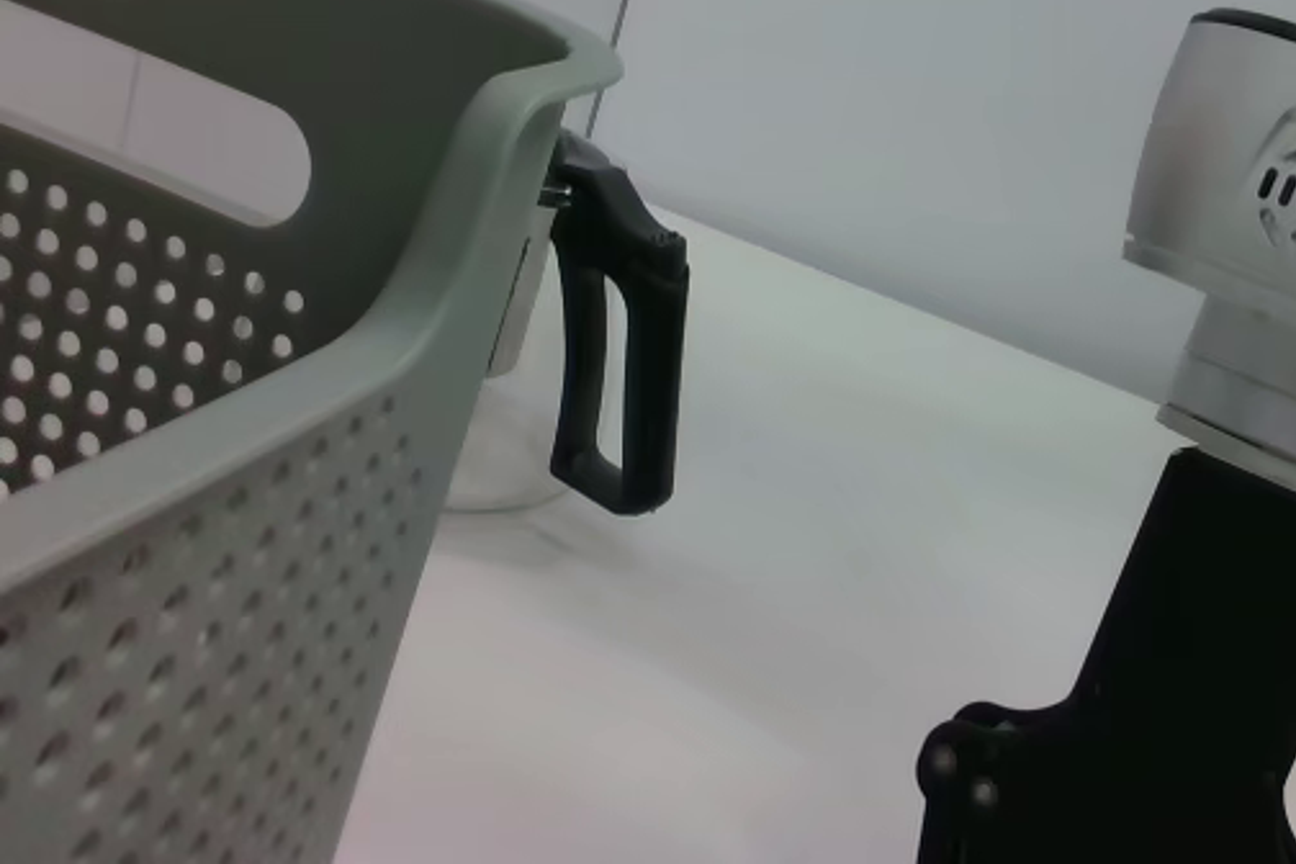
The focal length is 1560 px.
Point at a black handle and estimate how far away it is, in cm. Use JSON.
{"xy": [608, 235], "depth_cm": 47.5}
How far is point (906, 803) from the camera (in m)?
0.431
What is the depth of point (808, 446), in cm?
64.9
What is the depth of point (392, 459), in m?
0.250
